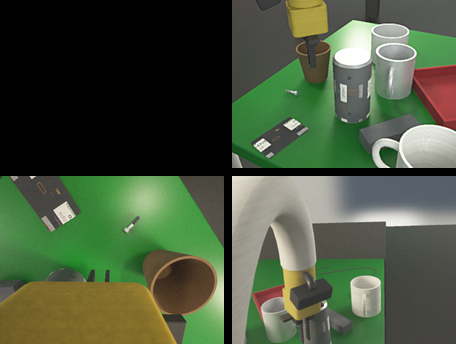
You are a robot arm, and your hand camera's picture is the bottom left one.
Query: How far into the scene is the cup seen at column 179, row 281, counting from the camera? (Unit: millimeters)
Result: Roughly 204mm.
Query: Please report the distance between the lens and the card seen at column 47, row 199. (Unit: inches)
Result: Somewhere near 7.3in.
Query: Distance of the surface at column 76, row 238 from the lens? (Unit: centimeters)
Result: 20.5cm.
